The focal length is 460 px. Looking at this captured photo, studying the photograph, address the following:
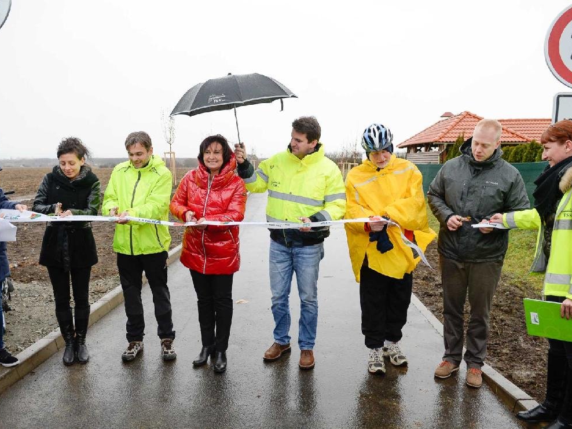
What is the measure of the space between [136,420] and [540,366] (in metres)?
3.70

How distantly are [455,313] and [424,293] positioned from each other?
2.97m

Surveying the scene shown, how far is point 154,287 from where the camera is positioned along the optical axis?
456cm

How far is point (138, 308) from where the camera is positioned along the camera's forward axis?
4.56 metres

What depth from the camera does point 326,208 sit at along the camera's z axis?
421cm

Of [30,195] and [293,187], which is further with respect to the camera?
[30,195]

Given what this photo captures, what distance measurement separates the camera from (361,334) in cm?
539

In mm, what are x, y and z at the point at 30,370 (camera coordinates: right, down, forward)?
(-2407, 1471, 4257)

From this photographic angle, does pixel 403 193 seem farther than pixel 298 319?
No

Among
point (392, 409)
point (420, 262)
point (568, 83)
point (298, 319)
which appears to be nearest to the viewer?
point (392, 409)

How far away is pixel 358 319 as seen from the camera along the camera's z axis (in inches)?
234

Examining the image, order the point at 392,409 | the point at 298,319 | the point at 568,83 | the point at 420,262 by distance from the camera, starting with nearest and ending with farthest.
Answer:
the point at 392,409
the point at 568,83
the point at 298,319
the point at 420,262

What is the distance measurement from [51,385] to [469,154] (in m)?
4.23

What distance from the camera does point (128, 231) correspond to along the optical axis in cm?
437

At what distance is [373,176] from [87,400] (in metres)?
3.14

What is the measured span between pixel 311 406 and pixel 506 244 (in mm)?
2213

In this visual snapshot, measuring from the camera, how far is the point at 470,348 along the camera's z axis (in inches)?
164

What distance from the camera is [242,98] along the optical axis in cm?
420

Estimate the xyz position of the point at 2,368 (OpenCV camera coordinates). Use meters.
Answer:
(-2.52, 1.37, 4.01)

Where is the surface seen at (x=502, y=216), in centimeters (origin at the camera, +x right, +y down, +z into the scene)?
(179, 1, 381)

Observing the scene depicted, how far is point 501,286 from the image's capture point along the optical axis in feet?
23.8

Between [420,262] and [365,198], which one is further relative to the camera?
[420,262]

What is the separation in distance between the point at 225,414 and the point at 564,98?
4.17m
